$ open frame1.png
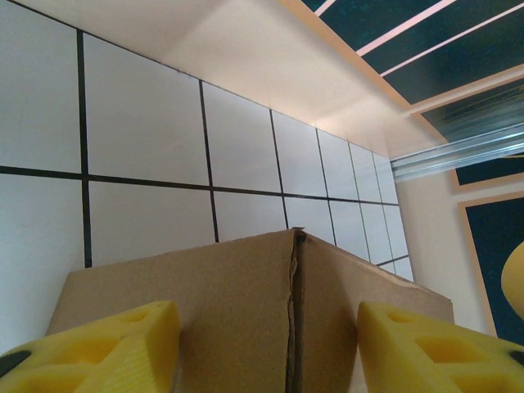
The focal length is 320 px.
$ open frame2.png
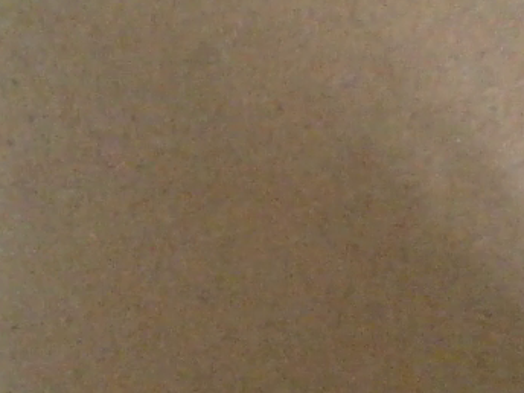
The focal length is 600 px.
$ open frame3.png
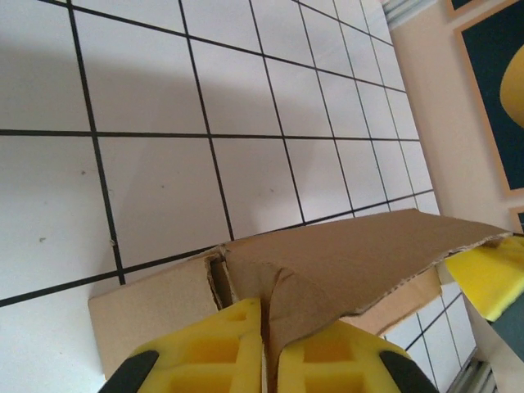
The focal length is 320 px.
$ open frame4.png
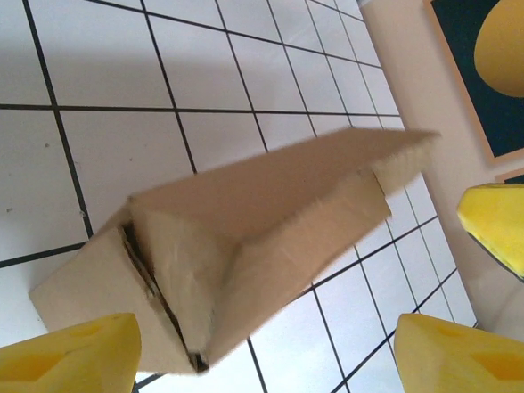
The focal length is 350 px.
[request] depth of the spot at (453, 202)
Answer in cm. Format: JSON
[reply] {"result_cm": 66.0}
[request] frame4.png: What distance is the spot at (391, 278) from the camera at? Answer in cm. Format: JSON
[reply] {"result_cm": 47.7}
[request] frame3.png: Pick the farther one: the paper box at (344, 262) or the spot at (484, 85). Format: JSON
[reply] {"result": "spot at (484, 85)"}
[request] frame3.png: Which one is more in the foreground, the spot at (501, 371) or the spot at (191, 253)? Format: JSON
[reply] {"result": "spot at (191, 253)"}
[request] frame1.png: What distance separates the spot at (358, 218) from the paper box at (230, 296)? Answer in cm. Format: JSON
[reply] {"result_cm": 41.4}
